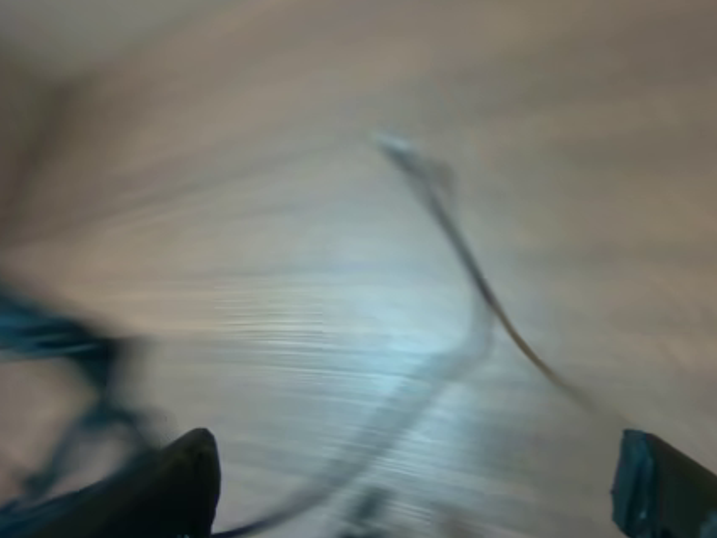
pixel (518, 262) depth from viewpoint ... 0.29 m
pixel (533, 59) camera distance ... 0.33 m
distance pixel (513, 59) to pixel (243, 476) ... 0.31 m
